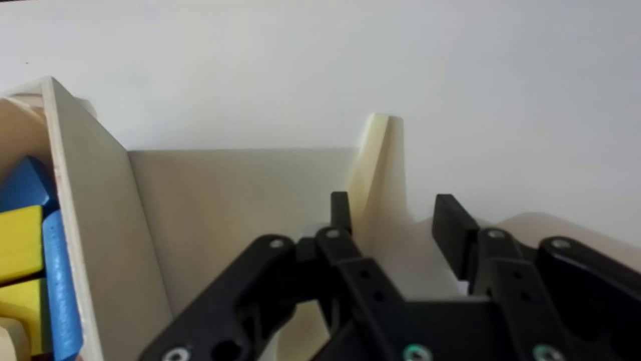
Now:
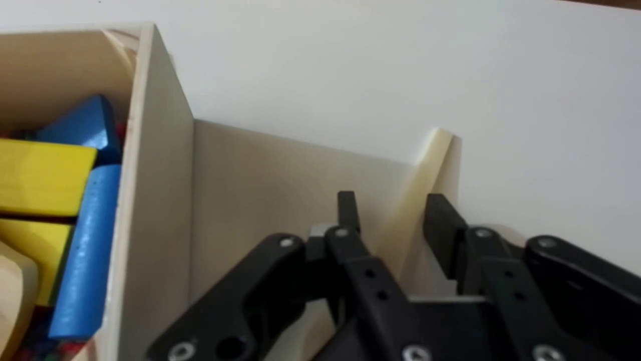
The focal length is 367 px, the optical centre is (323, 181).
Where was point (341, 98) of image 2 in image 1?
[273, 102]
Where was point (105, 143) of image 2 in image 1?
[46, 198]
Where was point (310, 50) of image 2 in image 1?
[237, 62]
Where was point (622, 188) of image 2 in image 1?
[548, 129]
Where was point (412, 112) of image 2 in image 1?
[342, 101]
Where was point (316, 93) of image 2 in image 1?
[249, 103]
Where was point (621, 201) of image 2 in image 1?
[548, 141]
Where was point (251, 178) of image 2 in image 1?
[201, 199]
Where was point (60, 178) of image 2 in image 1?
[15, 243]
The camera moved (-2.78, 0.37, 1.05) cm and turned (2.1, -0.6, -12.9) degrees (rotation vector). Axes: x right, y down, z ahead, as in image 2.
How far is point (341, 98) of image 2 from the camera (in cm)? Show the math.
Same point in image 1: (273, 102)
Lens distortion: small
With the camera's turn undone = (273, 102) rotated by (-2.1, 0.6, 12.9) degrees = (294, 107)
Parallax in x = 294 − 341 = -47 px
Pixels from centre = 294 − 323 = -29 px
Depth = (focal length × move right − pixels from centre × move ahead) ÷ parallax = (367 × (-2.78) − (-29) × 1.05) ÷ (-47) = (-1020.26 − (-30.45)) ÷ (-47) = -989.81 ÷ (-47) = 21.1 cm
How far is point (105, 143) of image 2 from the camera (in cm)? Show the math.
Same point in image 1: (46, 198)
Lens distortion: small
With the camera's turn undone = (46, 198) rotated by (-2.1, 0.6, 12.9) degrees = (54, 150)
Parallax in x = 54 − 105 = -51 px
Pixels from centre = 54 − 323 = -269 px
Depth = (focal length × move right − pixels from centre × move ahead) ÷ parallax = (367 × (-2.78) − (-269) × 1.05) ÷ (-51) = (-1020.26 − (-282.45)) ÷ (-51) = -737.81 ÷ (-51) = 14.5 cm
